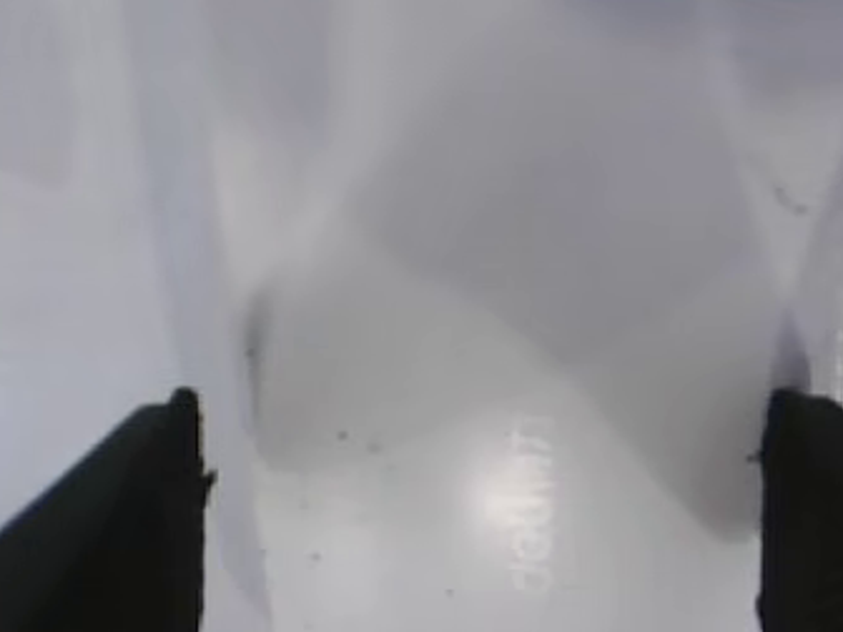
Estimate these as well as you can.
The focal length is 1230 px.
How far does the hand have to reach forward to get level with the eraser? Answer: approximately 0.4 in
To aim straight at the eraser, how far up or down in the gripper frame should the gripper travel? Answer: 0.6 in up
